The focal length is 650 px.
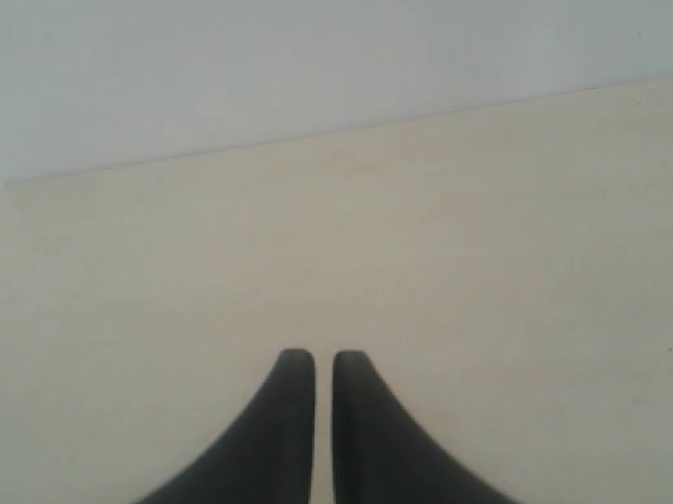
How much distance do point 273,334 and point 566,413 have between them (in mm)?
179

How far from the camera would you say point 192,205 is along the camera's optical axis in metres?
0.579

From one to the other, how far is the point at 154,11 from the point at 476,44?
0.289 meters

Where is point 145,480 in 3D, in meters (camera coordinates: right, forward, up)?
(-0.097, 0.333, -0.117)

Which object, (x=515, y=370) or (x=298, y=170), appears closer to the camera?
(x=515, y=370)

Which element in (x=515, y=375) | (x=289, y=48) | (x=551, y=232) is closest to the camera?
(x=515, y=375)

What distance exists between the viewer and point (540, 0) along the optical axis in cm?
57.0

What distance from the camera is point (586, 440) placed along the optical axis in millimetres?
305

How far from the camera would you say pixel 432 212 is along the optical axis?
496 mm

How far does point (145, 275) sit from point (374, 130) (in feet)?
0.893

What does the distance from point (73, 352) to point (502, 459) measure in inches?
11.23

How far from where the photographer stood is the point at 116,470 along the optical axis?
34.2 cm

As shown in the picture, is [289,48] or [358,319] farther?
[289,48]

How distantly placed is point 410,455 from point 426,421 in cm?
26.0

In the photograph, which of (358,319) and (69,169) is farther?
(69,169)

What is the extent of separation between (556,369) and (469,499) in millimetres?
294

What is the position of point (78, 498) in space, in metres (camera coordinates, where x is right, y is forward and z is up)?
(-0.131, 0.332, -0.125)

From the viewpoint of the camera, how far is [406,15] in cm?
57.6

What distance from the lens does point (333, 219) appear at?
1.685ft

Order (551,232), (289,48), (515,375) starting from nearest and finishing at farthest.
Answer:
1. (515,375)
2. (551,232)
3. (289,48)

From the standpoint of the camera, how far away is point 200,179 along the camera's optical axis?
62.3cm

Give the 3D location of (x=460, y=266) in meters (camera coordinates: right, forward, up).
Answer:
(0.083, 0.433, -0.010)

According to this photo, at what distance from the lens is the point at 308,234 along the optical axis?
502 millimetres
